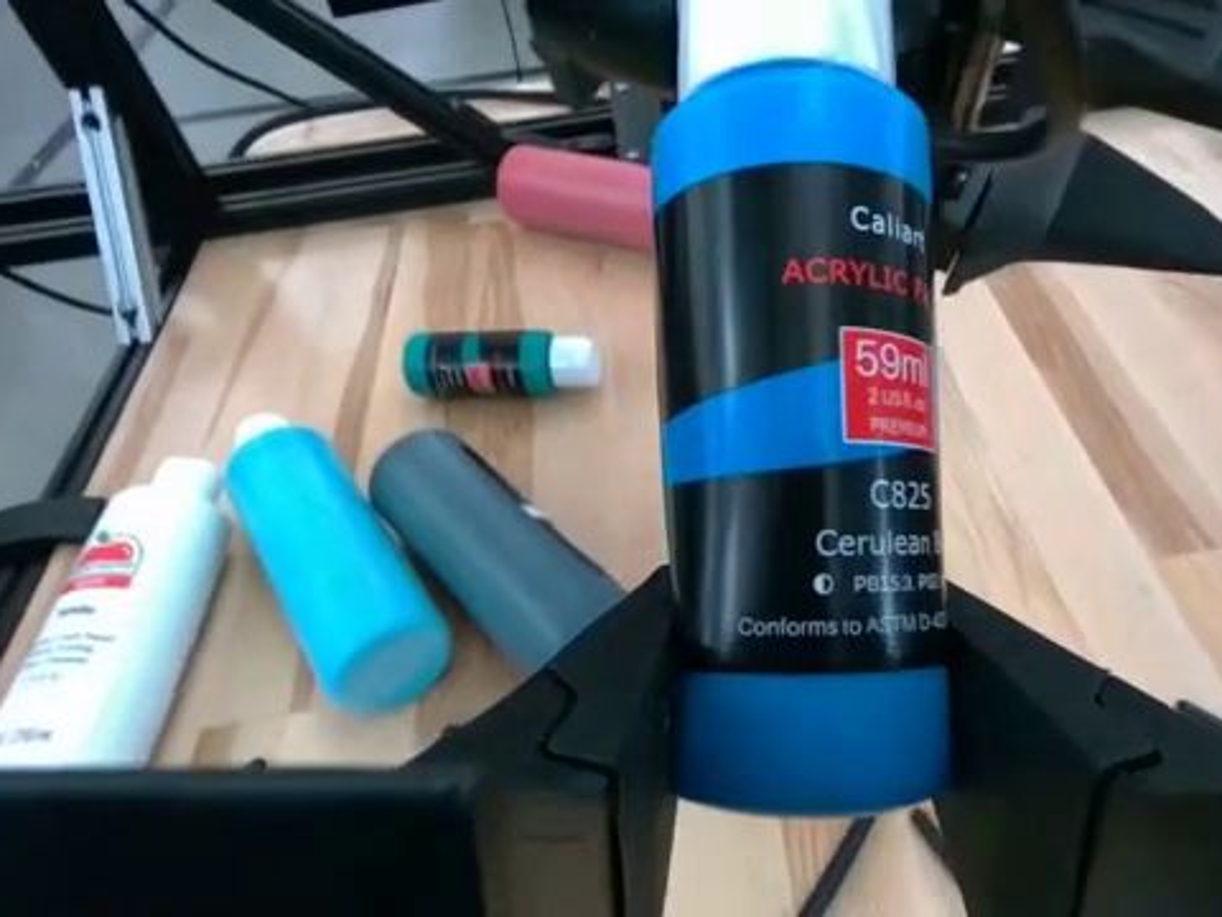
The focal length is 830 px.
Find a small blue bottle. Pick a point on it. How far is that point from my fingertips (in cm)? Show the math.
Where the fingertips would meet: at (800, 603), depth ≈ 10.9 cm
Small blue bottle: at (360, 612), depth ≈ 30.6 cm
Forward = object depth − fingertip depth = 30.6 − 10.9 = 19.7 cm
Right of the fingertips ≈ -14.5 cm
Down from the fingertips ≈ 3.7 cm
Total distance = √(forward² + right² + down²) = √(19.7² + (-14.5)² + 3.7²) = 24.7 cm
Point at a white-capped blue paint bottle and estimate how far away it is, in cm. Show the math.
Pixel: (790, 143)
Edges: (663, 411), (935, 401)
Size in pixels = √((935 − 663)² + (411 − 401)²) = 272 px
Physical size ≈ 3.0 cm
Distance from the camera = focal length × physical size ÷ size in pixels = 830 × 3.0 ÷ 272 = 9.2 cm
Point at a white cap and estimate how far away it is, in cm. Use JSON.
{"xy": [576, 355], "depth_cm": 42.4}
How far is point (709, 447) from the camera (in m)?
0.088
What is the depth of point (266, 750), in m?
0.320
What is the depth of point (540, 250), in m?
0.537
